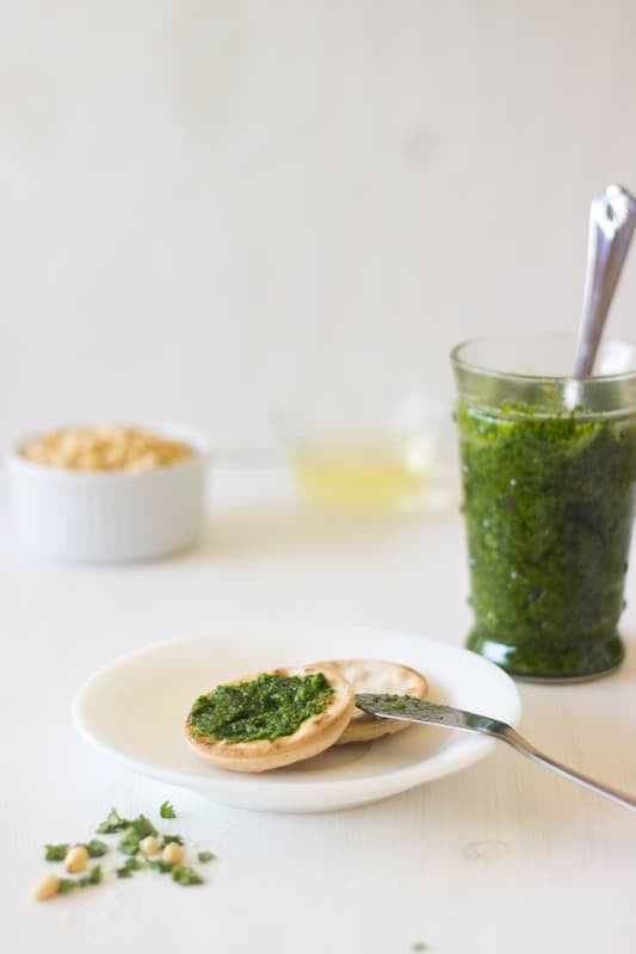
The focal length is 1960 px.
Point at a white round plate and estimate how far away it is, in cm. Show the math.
Location: (316, 782)
Endpoints: (73, 711), (517, 718)
Size in pixels = sqrt((517 - 73)^2 + (718 - 711)^2) = 444 px
Physical size ≈ 16.3 cm
Distance from the camera = focal length * physical size / size in pixels = 1960 * 16.3 / 444 = 72.0 cm
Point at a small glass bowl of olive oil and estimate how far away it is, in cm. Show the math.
Location: (366, 456)
Endpoints: (289, 459), (439, 451)
Size in pixels = sqrt((439 - 289)^2 + (459 - 451)^2) = 150 px
Physical size ≈ 8.2 cm
Distance from the camera = focal length * physical size / size in pixels = 1960 * 8.2 / 150 = 107.1 cm
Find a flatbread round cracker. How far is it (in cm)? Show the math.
Location: (283, 744)
Endpoints: (207, 760), (352, 700)
Size in pixels = sqrt((352 - 207)^2 + (760 - 700)^2) = 157 px
Physical size ≈ 5.4 cm
Distance from the camera = focal length * physical size / size in pixels = 1960 * 5.4 / 157 = 67.4 cm
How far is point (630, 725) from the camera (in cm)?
76.0
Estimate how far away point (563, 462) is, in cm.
76.7
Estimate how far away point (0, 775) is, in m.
0.721
